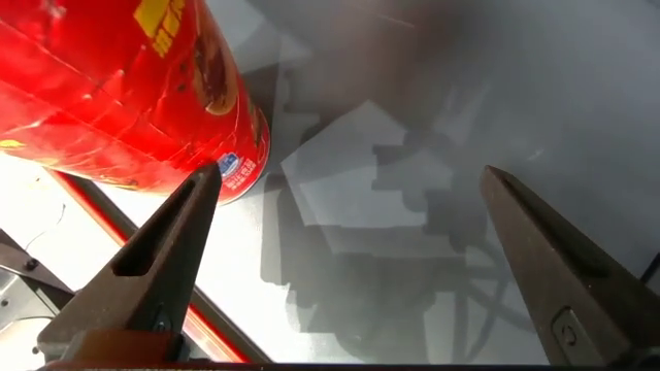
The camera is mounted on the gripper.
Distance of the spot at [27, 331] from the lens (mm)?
approximately 316 mm

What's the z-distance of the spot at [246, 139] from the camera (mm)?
approximately 146 mm

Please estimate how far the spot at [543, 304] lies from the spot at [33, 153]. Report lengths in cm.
approximately 13.1 cm

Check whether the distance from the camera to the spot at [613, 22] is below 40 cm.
yes

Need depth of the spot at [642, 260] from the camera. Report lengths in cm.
approximately 18.5 cm

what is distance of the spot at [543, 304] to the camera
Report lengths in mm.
approximately 85 mm

